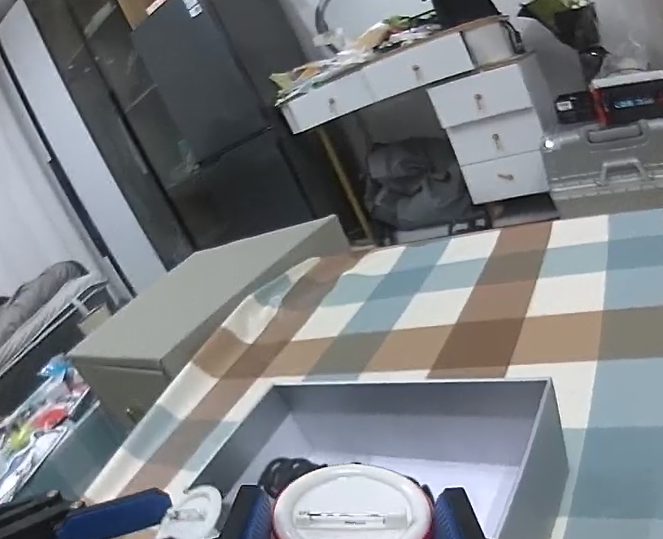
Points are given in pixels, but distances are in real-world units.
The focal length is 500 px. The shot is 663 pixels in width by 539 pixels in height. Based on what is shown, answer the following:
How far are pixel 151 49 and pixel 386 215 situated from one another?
1358 mm

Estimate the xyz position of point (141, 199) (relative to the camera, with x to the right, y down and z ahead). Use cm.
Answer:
(-113.1, -45.4, 285.3)

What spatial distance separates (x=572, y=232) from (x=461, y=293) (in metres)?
0.144

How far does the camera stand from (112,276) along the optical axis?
327.2 cm

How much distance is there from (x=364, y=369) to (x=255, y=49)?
199.9 centimetres

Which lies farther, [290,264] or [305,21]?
[305,21]

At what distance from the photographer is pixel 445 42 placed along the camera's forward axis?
153.9 centimetres

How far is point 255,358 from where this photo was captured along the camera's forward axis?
1.772ft

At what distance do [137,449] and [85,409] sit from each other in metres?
0.567

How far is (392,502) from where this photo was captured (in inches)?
4.47

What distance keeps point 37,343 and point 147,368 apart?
1.253 meters

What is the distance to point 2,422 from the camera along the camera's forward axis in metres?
1.050

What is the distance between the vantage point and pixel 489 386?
0.231 metres

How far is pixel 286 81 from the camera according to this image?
2097 millimetres

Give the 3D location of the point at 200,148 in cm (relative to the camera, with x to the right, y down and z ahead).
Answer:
(-61.9, -59.5, 230.5)

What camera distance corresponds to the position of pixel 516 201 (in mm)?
1751

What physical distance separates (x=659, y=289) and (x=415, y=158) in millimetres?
1822

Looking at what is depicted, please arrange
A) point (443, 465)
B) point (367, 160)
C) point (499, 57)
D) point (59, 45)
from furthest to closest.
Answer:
1. point (59, 45)
2. point (367, 160)
3. point (499, 57)
4. point (443, 465)

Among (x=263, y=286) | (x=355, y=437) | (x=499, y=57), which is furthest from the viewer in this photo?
(x=499, y=57)

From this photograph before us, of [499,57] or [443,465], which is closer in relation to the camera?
[443,465]

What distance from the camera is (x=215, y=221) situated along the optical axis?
103.59 inches

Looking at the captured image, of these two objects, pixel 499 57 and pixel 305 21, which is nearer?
pixel 499 57

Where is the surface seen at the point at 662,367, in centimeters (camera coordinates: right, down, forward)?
(20.8, 5.2, 26.2)
